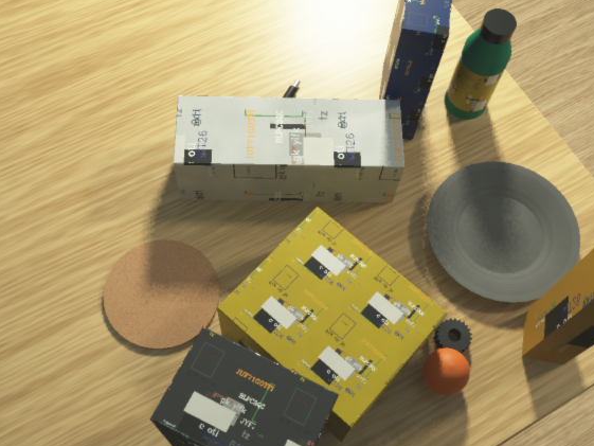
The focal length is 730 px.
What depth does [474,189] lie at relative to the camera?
0.714m

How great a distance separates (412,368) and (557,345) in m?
0.124

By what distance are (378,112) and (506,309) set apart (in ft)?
0.712

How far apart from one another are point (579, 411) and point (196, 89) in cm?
108.6

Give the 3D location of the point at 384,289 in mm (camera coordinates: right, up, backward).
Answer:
(72, -55, -596)

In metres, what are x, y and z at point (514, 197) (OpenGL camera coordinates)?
(0.213, 0.025, -0.716)

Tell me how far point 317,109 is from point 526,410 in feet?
1.069

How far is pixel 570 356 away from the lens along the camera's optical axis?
62.7 cm

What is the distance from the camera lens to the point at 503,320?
668 mm

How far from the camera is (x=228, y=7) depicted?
806 millimetres

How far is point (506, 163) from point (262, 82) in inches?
10.38

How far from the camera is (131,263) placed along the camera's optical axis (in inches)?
26.48

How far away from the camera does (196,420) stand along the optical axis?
43.2cm

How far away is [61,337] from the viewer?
0.645 m

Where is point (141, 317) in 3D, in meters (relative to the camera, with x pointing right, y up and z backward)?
(-0.139, -0.084, -0.651)

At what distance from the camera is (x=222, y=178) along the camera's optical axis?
0.667 meters

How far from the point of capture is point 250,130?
658mm
